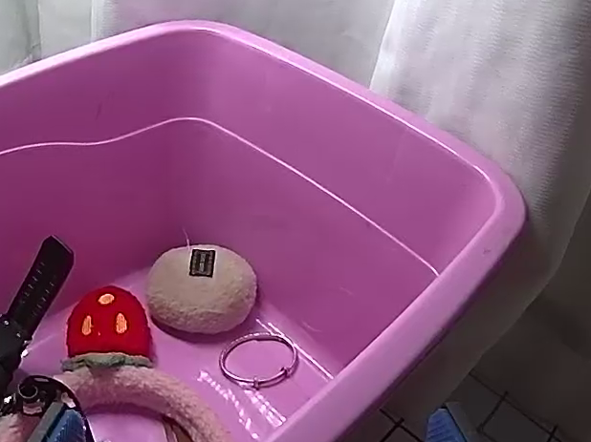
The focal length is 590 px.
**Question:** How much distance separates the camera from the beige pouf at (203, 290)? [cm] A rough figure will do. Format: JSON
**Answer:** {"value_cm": 39}

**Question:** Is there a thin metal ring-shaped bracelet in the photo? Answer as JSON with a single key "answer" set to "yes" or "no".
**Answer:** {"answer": "yes"}

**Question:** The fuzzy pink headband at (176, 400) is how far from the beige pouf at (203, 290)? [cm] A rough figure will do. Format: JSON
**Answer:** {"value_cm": 8}

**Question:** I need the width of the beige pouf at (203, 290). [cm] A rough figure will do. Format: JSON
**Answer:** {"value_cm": 8}

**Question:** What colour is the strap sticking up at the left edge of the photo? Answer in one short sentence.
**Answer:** The strap is black.

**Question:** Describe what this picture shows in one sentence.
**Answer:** A pink plastic tub in front of a white curtain holds a beige fuzzy rounded item, a red plush piece with orange spots on a fuzzy pink band, a thin metal bracelet and a black strap.

